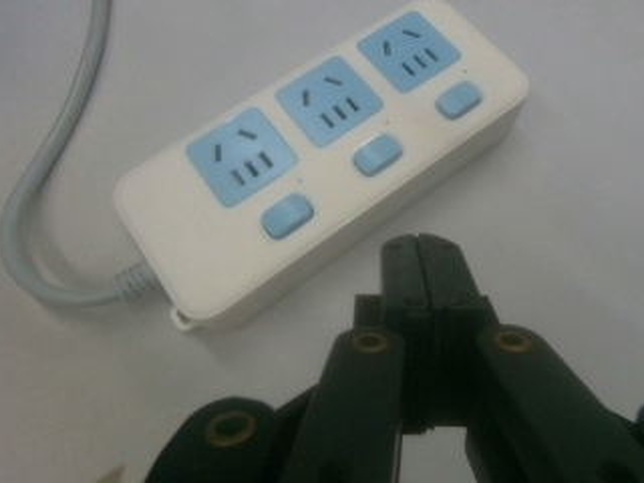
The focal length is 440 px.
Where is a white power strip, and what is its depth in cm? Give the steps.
Location: (278, 184)
Edges: (153, 268), (496, 50)
Size in pixels = sqrt((496 - 153)^2 + (268 - 50)^2) = 406 px
True size ≈ 16.3 cm
Distance from the camera = focal length * true size / size in pixels = 440 * 16.3 / 406 = 17.7 cm
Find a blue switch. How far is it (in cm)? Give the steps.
Location: (288, 216)
Edges: (265, 230), (309, 201)
Size in pixels = sqrt((309 - 265)^2 + (230 - 201)^2) = 53 px
True size ≈ 1.9 cm
Distance from the camera = focal length * true size / size in pixels = 440 * 1.9 / 53 = 15.8 cm
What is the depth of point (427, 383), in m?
0.08
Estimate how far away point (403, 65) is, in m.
0.18
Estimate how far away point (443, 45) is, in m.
0.19
